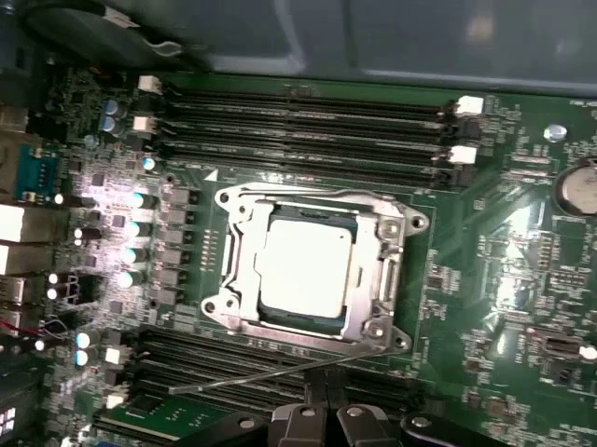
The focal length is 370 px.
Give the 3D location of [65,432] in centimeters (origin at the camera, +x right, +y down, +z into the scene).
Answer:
(-12.8, 11.3, 20.3)

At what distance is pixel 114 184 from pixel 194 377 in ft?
0.36

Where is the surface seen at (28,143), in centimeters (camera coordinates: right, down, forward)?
(-14.7, -4.7, 20.0)

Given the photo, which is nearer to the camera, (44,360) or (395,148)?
(395,148)

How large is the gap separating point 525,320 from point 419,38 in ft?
0.41

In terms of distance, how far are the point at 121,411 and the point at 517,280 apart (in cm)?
19.0

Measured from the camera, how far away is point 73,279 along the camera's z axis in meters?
0.19

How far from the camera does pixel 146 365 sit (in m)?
0.19

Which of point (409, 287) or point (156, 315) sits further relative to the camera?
point (156, 315)

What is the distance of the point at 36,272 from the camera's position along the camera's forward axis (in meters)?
0.20

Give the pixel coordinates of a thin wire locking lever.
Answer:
[270,373]

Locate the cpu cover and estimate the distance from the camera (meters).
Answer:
(384,279), 0.166 meters

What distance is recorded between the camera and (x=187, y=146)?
0.19 meters

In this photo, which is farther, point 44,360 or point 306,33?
point 44,360

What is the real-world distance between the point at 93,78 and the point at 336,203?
152 millimetres

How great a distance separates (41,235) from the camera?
0.617 feet

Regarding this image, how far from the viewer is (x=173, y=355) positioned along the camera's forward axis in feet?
0.62

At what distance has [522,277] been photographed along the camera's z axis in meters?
0.16

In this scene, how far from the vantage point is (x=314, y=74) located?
6.94 inches
